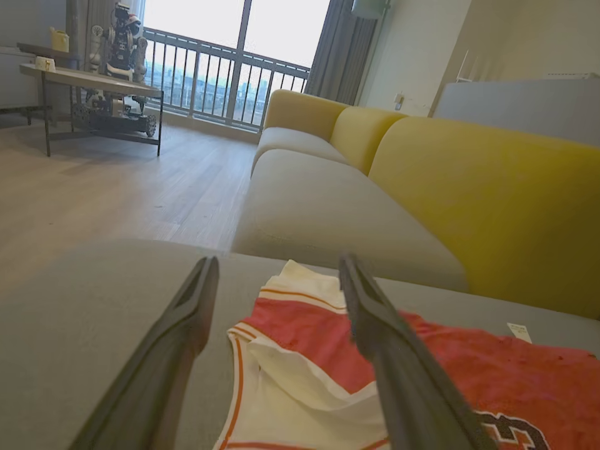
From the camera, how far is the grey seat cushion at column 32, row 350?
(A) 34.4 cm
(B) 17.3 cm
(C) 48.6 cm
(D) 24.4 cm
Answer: (D) 24.4 cm
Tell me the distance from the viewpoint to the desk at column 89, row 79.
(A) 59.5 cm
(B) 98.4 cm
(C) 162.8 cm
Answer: (C) 162.8 cm
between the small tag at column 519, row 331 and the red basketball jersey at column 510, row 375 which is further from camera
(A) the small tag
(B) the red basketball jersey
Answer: (A) the small tag
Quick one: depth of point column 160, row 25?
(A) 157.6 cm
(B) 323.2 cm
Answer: (B) 323.2 cm
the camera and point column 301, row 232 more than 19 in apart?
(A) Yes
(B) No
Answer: (A) Yes
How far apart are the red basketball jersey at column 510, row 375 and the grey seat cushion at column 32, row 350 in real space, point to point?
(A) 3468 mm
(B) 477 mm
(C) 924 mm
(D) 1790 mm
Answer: (B) 477 mm
